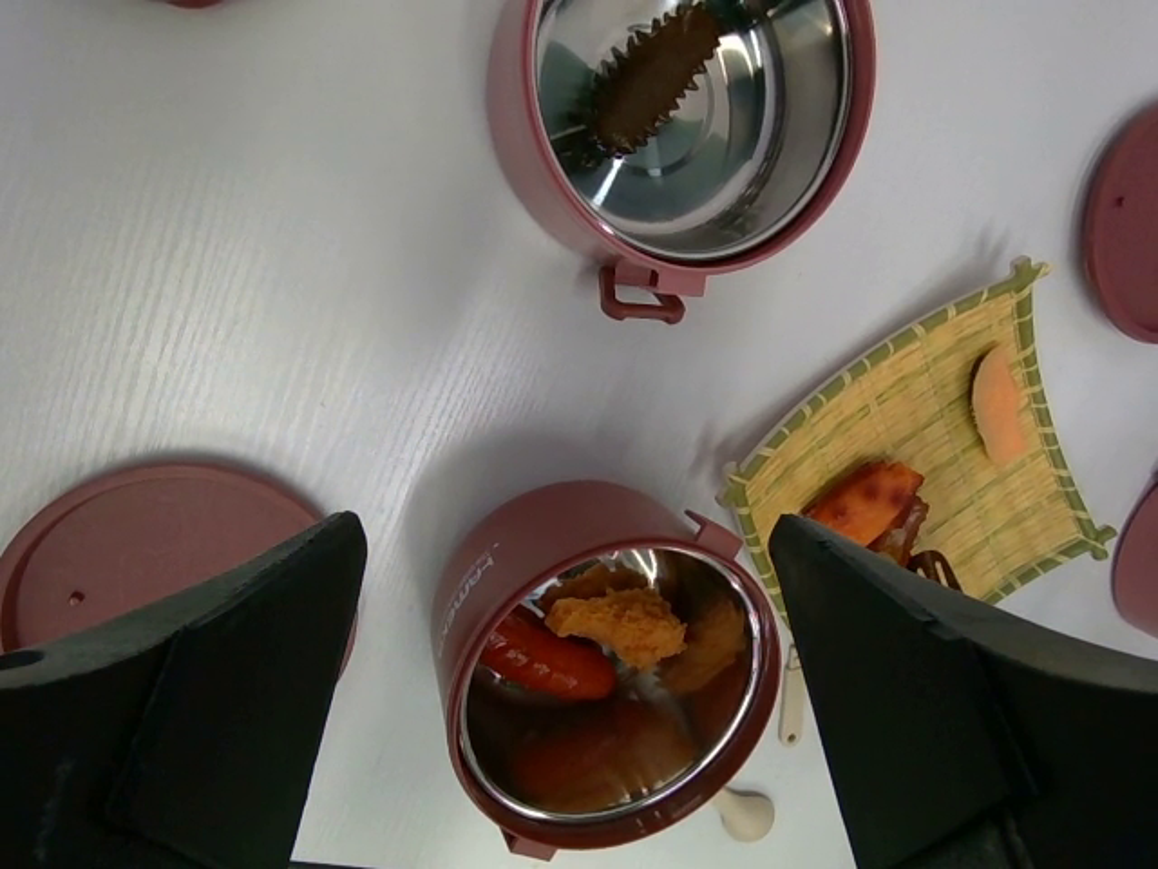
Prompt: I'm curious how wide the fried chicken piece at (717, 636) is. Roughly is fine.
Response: 1 inch

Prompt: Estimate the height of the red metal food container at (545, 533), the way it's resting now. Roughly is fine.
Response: 4 inches

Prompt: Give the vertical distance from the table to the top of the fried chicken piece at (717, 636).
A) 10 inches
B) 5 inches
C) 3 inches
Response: C

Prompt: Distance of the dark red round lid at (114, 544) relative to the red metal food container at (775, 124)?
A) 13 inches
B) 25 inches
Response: A

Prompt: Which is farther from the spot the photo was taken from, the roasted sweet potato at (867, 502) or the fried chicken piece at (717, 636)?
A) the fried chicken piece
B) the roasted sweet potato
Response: B

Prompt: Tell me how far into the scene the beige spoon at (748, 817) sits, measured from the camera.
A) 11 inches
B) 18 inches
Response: B

